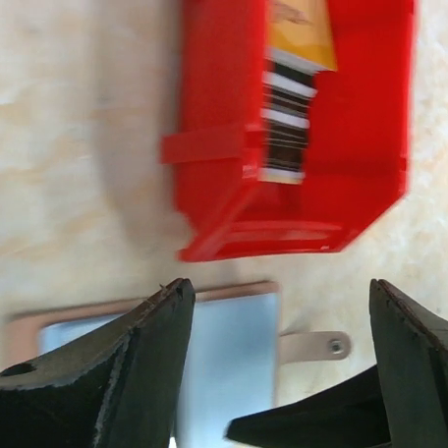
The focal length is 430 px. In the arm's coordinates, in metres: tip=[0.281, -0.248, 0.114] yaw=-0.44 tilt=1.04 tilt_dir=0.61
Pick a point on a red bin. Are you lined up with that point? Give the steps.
Red bin: pixel (368, 147)
Going straight down, the gripper lands at: (152, 267)
Error right in the image ≈ 0.112 m
Error up in the image ≈ 0.070 m
Image right, in the arm's axes = (cos(yaw), sin(yaw)) = (cos(-0.44), sin(-0.44)) = (0.905, -0.426)
Image up, in the arm's axes = (-sin(yaw), cos(yaw)) = (0.426, 0.905)
Move = error right × image right + error up × image up = 0.112 × (0.905, -0.426) + 0.070 × (0.426, 0.905) = (0.131, 0.016) m
Target = tip + move = (0.281, -0.248) + (0.131, 0.016) = (0.412, -0.232) m
Distance to move = √(0.131² + 0.016²) = 0.132 m
Lined up (within 0.02 m)? 0.132 ≥ 0.02, so no
